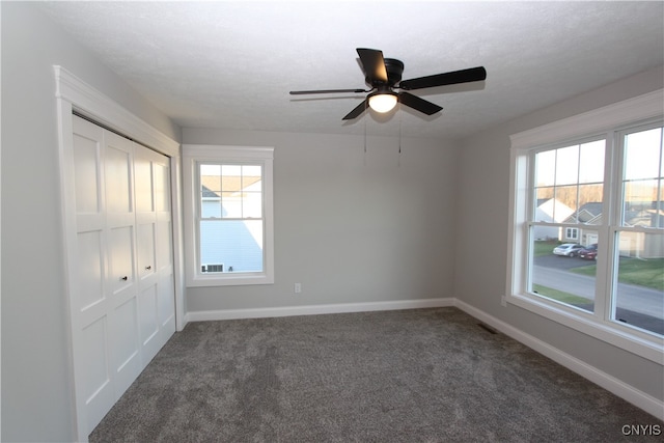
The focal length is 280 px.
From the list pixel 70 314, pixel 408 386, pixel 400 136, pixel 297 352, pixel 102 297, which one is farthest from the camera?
pixel 400 136

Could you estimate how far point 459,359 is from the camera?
2854 mm

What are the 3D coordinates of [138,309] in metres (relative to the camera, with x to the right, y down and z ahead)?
(-1.74, 0.79, 2.56)

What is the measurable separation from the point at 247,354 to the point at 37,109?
2523 millimetres

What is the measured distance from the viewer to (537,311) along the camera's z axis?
9.84 ft

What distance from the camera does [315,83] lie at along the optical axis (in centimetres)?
234

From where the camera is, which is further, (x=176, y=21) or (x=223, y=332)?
(x=223, y=332)

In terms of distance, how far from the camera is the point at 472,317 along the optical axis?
3914 mm

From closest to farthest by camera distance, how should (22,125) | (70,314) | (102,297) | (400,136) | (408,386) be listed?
(22,125) < (70,314) < (102,297) < (408,386) < (400,136)

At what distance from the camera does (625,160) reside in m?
2.37

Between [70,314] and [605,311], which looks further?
[605,311]

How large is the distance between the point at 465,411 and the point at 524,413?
429 millimetres

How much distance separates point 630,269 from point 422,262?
88.8 inches

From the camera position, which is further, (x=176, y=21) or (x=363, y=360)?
(x=363, y=360)

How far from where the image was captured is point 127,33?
1.66m

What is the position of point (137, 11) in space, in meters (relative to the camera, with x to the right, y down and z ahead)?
(-1.01, -1.09, 1.48)

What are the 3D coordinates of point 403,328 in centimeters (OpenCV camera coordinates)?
(90, 135, 358)

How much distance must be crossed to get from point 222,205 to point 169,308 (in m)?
1.41

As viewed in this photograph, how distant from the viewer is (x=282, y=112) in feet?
10.0

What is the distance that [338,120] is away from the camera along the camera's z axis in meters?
3.37

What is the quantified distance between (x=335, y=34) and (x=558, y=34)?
132cm

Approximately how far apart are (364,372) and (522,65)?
2801mm

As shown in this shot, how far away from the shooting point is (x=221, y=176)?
12.5 feet
